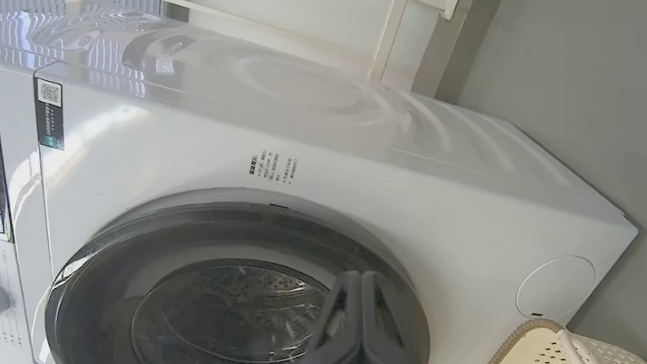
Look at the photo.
Note to self: check how much farther the surface at <528, 142> is from the camera than the door near <94, 352>. Report lengths in millimeters. Format: JSON
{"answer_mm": 172}
How much distance separates the camera from the surface at <265, 208>, in millimeters? Format: JSON
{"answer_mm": 404}
What's the length of the vector from the door near <94, 352> to the surface at <365, 230>, in millimeters? Format: JSON
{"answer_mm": 354}
How far into the scene is the surface at <69, 273>, counting from the camera, in millimeters? Format: JSON
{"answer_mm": 419}
If I'm looking through this camera, how far away is the surface at <85, 59>, in millimeters? Format: JSON
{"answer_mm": 442}
